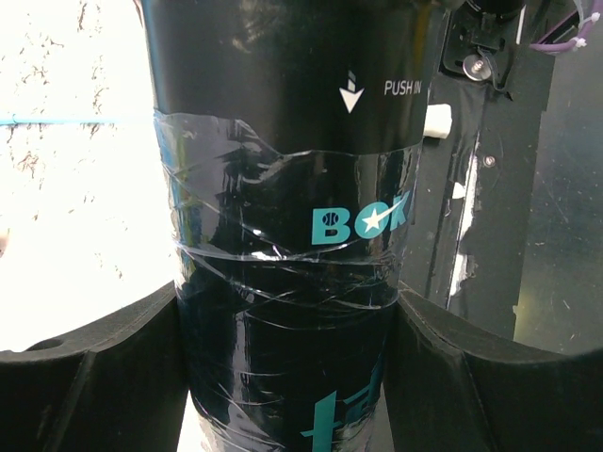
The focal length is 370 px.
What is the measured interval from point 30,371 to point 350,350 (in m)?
0.062

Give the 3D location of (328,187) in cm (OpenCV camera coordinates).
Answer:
(0.4, -0.8, 6.8)

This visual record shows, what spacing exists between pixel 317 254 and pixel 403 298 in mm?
46

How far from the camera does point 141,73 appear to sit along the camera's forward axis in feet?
1.141

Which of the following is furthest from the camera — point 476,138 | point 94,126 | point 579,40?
point 579,40

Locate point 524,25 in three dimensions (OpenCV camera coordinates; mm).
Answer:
(231, -215, 383)

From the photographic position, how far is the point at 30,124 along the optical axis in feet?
1.084

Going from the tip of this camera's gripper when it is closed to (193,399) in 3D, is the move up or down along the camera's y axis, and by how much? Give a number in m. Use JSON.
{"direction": "down", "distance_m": 0.034}

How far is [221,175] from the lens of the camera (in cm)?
7.0

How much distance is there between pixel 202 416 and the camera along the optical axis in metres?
0.111

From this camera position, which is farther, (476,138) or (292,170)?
(476,138)

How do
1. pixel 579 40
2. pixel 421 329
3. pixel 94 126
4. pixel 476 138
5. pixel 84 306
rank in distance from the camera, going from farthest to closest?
pixel 579 40 > pixel 476 138 > pixel 94 126 > pixel 84 306 > pixel 421 329

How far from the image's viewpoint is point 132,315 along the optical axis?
0.095m

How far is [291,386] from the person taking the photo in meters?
0.089

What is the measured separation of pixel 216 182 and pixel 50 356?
0.041m

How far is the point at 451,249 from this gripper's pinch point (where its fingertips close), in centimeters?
23.2

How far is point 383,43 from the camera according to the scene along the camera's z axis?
0.061 meters

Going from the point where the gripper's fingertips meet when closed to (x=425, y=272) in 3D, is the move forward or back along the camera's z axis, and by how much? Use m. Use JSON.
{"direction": "forward", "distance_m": 0.180}

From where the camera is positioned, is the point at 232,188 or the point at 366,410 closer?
the point at 232,188

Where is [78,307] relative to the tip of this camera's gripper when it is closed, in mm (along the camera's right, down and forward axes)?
(-180, 45, 154)

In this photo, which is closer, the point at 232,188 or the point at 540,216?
the point at 232,188

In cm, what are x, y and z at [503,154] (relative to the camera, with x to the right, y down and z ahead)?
(19.3, -7.3, 35.4)

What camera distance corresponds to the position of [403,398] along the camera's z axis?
0.098m

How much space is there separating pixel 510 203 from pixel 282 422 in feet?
1.078

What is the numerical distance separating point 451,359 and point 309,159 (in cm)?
4.4

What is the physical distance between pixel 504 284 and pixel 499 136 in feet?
0.474

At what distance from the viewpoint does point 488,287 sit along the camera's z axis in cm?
32.7
